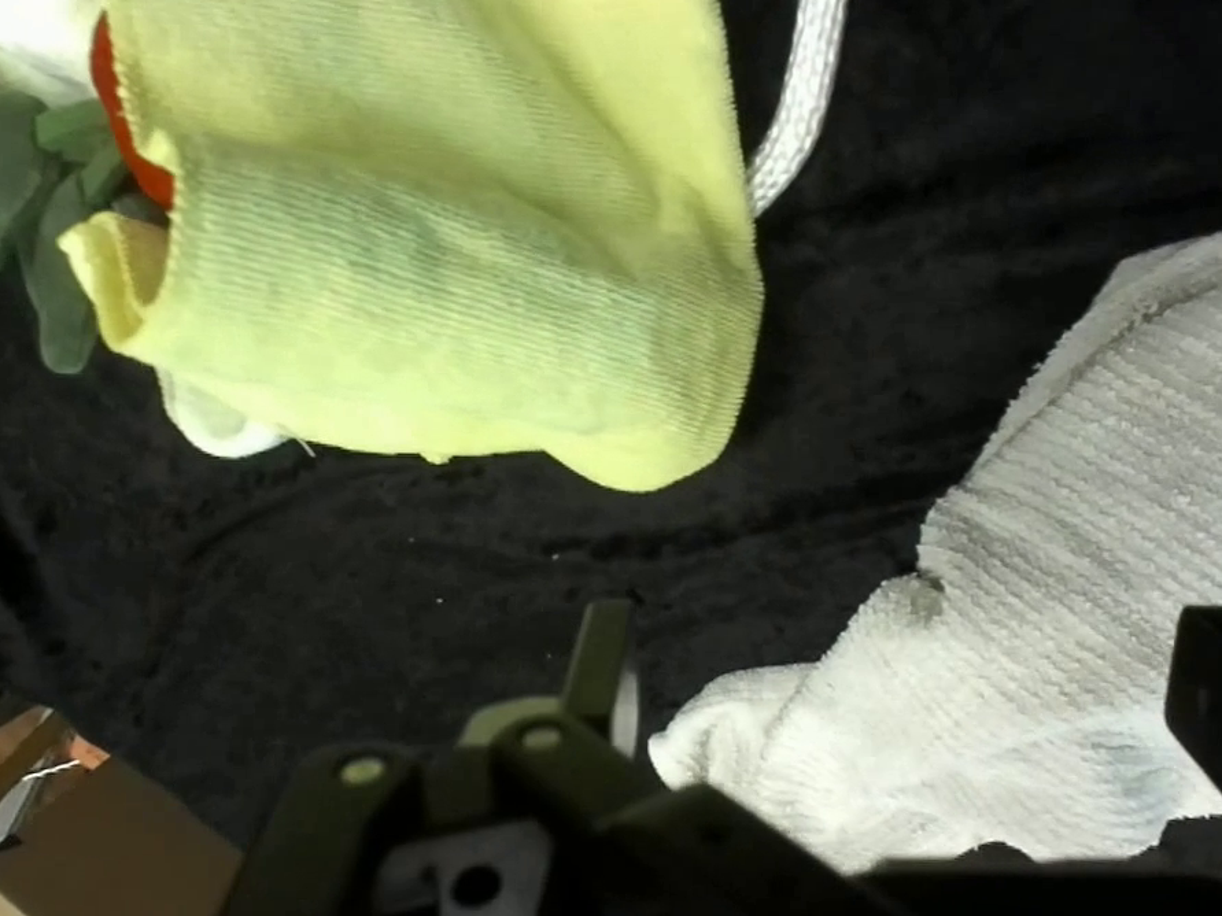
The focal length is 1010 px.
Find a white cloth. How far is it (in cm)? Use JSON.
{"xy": [1069, 577], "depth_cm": 25.9}
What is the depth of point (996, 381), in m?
0.311
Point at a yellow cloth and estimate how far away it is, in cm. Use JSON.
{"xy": [439, 300], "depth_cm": 22.1}
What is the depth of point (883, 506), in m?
0.339
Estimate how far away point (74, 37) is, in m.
0.292
